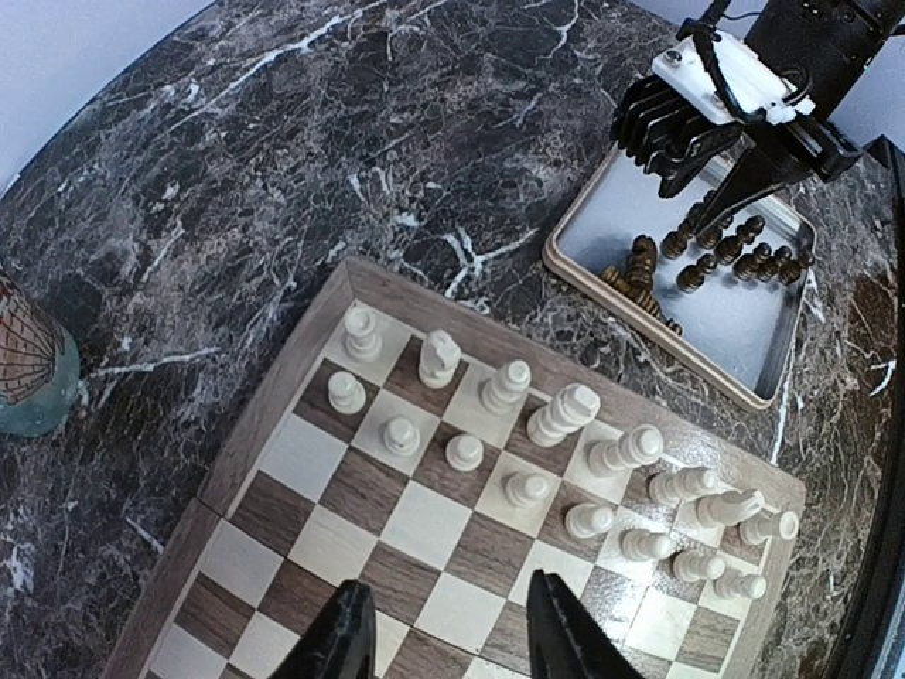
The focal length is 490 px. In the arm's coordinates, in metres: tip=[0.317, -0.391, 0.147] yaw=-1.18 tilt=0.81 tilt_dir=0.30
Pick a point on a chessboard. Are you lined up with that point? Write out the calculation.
Chessboard: at (306, 505)
Where the gripper would land if lowered vertically: (428, 565)
Offset right in the picture ≈ -0.053 m
Offset up in the picture ≈ 0.025 m
Picture right, in the arm's axes = (cos(yaw), sin(yaw)) = (cos(-1.18), sin(-1.18)) = (0.381, -0.925)
Picture up, in the arm's axes = (-sin(yaw), cos(yaw)) = (0.925, 0.381)
Move = offset right × picture right + offset up × picture up = -0.053 × (0.381, -0.925) + 0.025 × (0.925, 0.381) = (0.003, 0.059) m
Target = tip + move = (0.317, -0.391) + (0.003, 0.059) = (0.320, -0.332) m
Length of the move = √(0.003² + 0.059²) = 0.059 m
Lined up (within 0.02 m)? 0.059 ≥ 0.02, so no
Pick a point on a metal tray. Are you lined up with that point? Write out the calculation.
Metal tray: at (740, 324)
Where the gripper would land if lowered vertically: (428, 565)
Offset right in the picture ≈ 0.201 m
Offset up in the picture ≈ 0.126 m
Picture right, in the arm's axes = (cos(yaw), sin(yaw)) = (cos(-1.18), sin(-1.18)) = (0.381, -0.925)
Picture up, in the arm's axes = (-sin(yaw), cos(yaw)) = (0.925, 0.381)
Move = offset right × picture right + offset up × picture up = 0.201 × (0.381, -0.925) + 0.126 × (0.925, 0.381) = (0.193, -0.138) m
Target = tip + move = (0.317, -0.391) + (0.193, -0.138) = (0.510, -0.529) m
Length of the move = √(0.193² + (-0.138)²) = 0.237 m
Lined up (within 0.02 m)? 0.237 ≥ 0.02, so no
